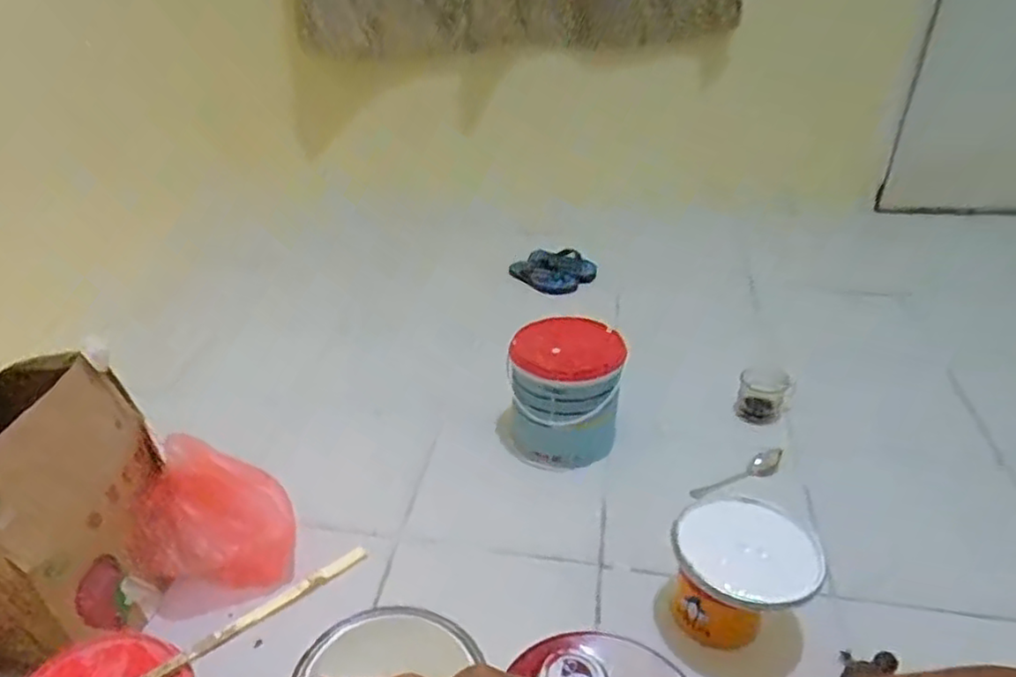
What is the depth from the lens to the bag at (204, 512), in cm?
96.9
